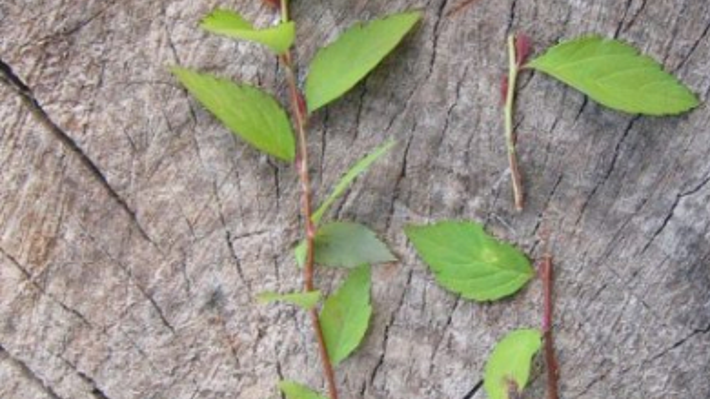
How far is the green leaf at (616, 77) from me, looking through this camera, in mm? roughly 476 mm
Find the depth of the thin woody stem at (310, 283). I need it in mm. roughly 486 mm
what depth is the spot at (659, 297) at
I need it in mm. roughly 481 mm
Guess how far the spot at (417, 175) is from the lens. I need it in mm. roughly 490 mm
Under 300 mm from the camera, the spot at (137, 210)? no
